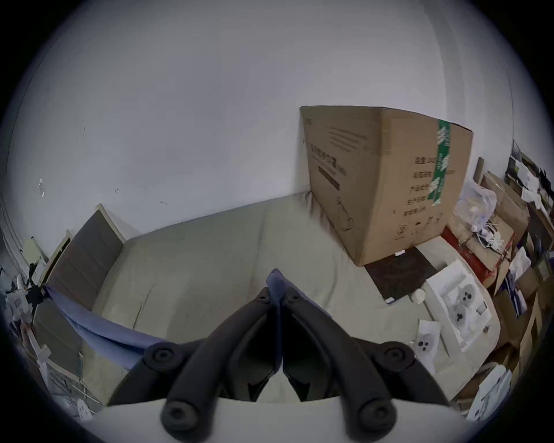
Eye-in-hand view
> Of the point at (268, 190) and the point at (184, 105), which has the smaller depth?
Should be the point at (184, 105).
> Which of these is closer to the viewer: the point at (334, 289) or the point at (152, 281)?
The point at (334, 289) is nearer.
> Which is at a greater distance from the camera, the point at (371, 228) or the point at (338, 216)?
The point at (338, 216) is deeper.
